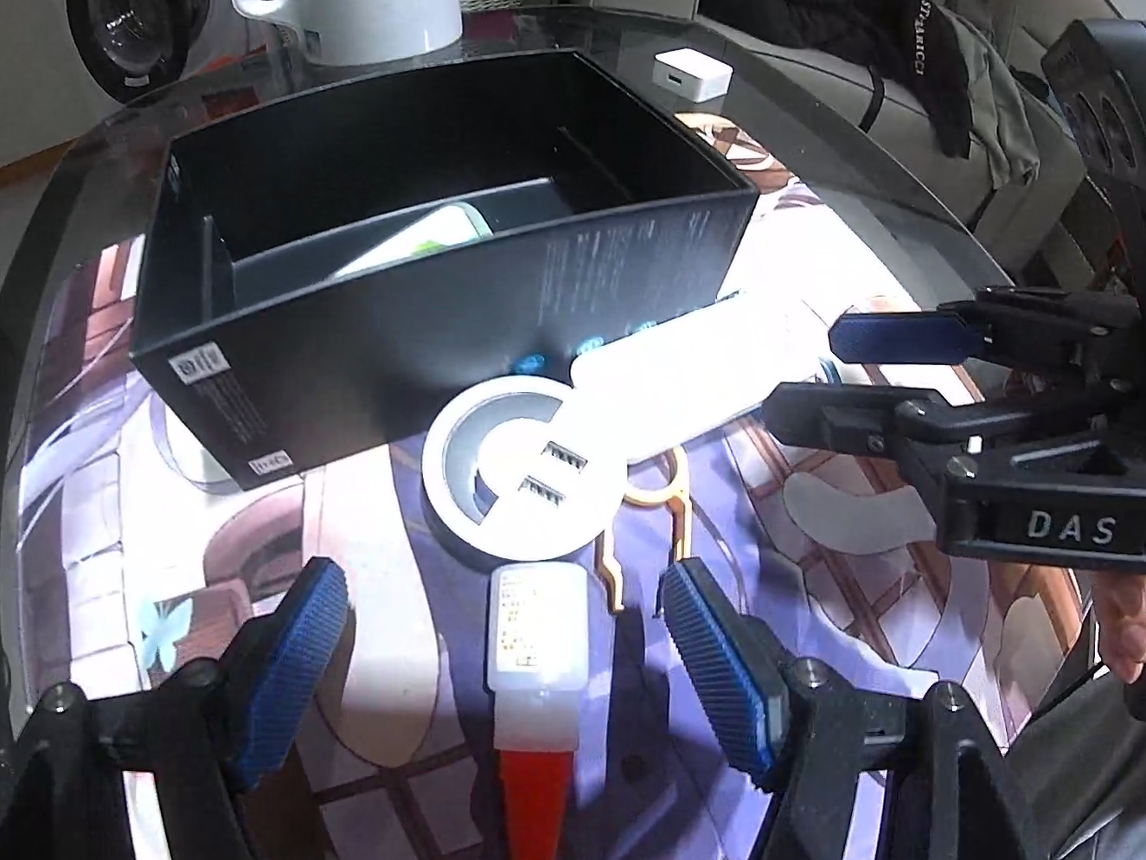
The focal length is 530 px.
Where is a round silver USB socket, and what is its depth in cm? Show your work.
Pixel: (520, 473)
Opposite edges: (423, 468), (626, 468)
Size in the image = 626 − 423 = 203 px
Actual size ≈ 5.8 cm
Depth = focal length × actual size ÷ size in the image = 530 × 5.8 ÷ 203 = 15.1 cm
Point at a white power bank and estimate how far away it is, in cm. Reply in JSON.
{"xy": [691, 375], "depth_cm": 16.6}
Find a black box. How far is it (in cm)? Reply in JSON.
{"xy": [438, 315], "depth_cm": 12.8}
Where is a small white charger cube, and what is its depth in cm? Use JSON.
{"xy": [691, 73], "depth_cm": 30.9}
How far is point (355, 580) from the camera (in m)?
0.148
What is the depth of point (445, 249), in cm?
11.2
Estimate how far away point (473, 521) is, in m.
0.140
